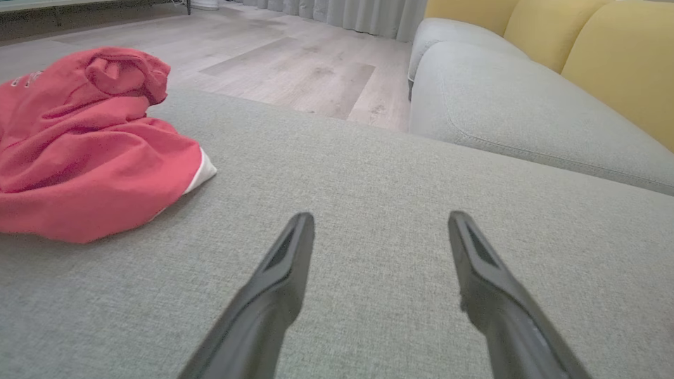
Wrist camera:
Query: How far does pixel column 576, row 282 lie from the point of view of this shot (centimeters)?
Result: Close to 22.1 cm.
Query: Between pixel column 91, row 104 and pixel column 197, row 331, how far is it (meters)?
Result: About 0.191 m, straight-line.
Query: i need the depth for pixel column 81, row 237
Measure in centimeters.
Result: Maybe 20.6 cm.
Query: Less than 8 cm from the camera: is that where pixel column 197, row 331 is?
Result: no
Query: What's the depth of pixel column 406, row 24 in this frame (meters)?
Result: 3.330 m from the camera.
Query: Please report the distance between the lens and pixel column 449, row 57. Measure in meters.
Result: Estimated at 1.098 m.
